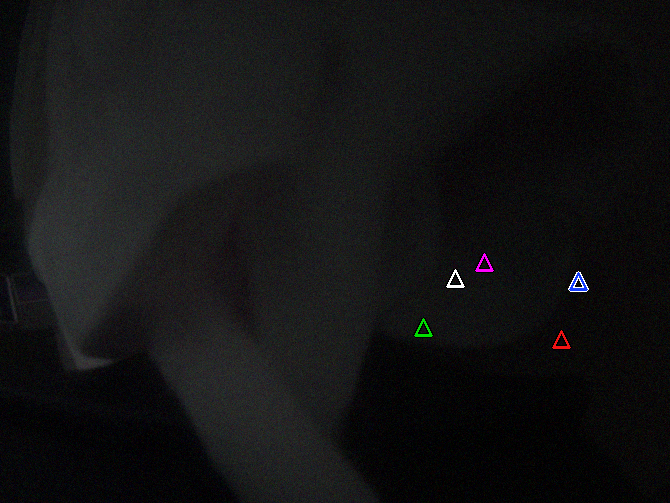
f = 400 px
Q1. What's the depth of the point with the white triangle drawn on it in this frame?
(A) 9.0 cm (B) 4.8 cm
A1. A

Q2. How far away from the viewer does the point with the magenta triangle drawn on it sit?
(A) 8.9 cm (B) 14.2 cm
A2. A

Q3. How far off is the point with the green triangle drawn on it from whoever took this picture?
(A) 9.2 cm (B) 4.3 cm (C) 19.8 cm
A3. A

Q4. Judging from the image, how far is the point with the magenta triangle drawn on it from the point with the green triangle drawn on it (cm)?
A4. 2.1 cm

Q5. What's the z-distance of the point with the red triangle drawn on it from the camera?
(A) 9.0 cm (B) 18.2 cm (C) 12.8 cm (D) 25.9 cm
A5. A

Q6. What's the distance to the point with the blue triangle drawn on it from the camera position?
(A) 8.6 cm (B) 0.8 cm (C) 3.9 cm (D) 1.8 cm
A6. A

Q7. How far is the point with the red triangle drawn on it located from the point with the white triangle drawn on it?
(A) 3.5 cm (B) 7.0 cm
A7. A

